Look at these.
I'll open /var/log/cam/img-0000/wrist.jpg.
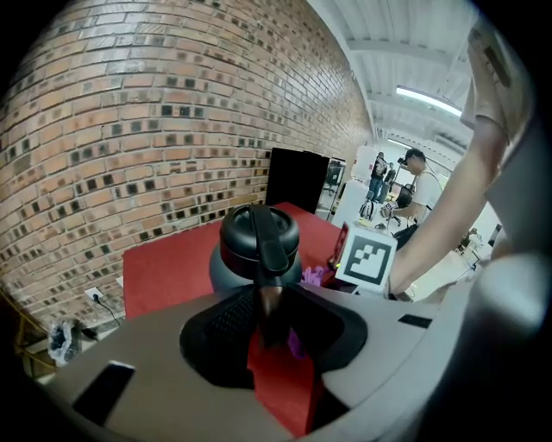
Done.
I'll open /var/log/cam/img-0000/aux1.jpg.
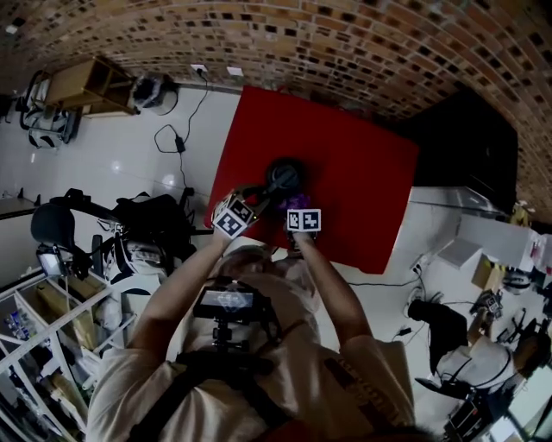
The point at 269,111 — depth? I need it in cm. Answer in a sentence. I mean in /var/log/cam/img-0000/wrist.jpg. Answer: Its depth is about 68.5 centimeters.
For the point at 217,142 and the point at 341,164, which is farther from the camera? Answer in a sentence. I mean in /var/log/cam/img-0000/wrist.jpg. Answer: My answer is the point at 341,164.
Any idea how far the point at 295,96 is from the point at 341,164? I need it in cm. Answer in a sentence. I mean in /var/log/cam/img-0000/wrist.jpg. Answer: It comes to 61.3 centimeters.
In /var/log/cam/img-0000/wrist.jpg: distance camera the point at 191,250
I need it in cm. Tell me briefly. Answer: 35.4 centimeters, roughly.
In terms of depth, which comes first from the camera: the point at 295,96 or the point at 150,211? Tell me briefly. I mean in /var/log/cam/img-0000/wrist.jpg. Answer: Closer: the point at 150,211
